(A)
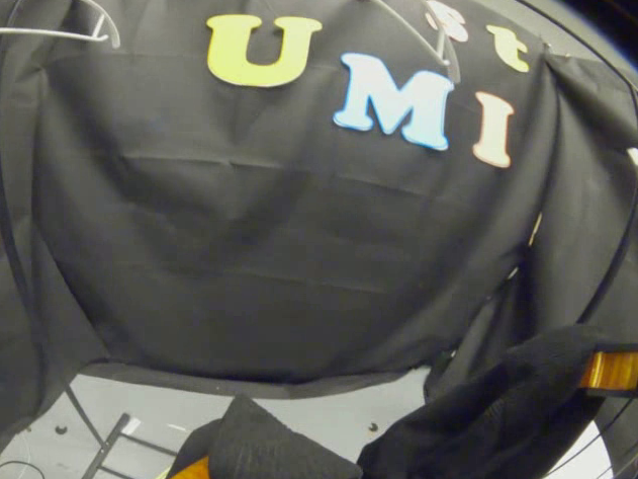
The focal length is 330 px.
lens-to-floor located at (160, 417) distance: 74.5 cm
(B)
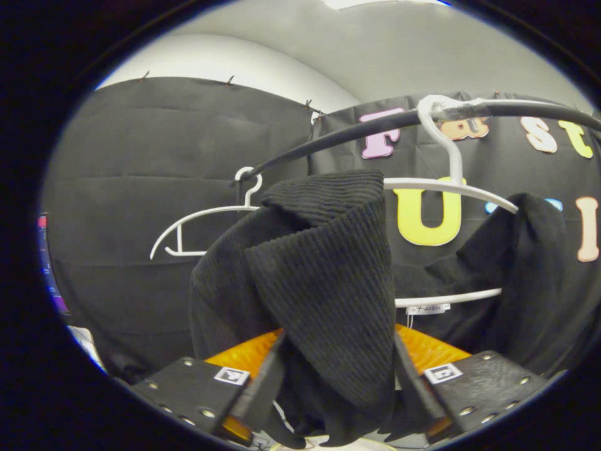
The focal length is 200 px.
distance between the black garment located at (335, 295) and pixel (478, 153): 95.5 cm
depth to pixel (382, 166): 99.8 cm
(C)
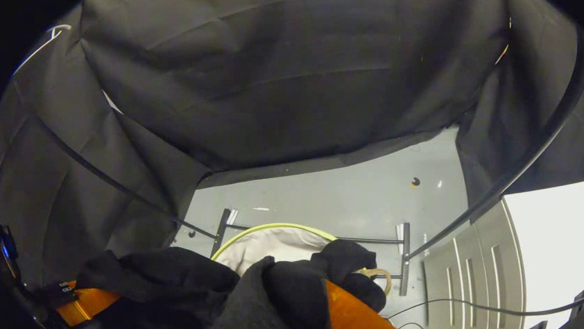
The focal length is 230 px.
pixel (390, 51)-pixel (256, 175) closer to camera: pixel (390, 51)
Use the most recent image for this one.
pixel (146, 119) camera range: 78.8 cm
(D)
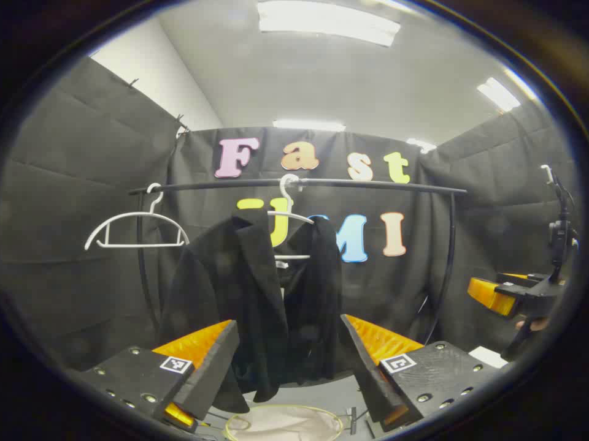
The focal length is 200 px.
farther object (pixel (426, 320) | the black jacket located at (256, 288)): pixel (426, 320)
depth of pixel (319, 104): 286.8 cm
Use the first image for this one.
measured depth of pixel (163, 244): 84.6 cm
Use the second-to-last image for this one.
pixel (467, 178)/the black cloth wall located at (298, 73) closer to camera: the black cloth wall located at (298, 73)
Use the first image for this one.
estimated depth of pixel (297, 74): 78.1 cm
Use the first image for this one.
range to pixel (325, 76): 76.2 cm
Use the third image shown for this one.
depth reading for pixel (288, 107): 82.1 cm
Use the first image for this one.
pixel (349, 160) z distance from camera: 83.3 cm
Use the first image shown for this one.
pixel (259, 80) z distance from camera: 77.4 cm
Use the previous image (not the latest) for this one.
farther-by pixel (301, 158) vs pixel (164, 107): 28.3 cm
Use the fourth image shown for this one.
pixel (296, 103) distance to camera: 294.0 cm
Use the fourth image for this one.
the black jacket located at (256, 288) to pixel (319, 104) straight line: 357.8 cm
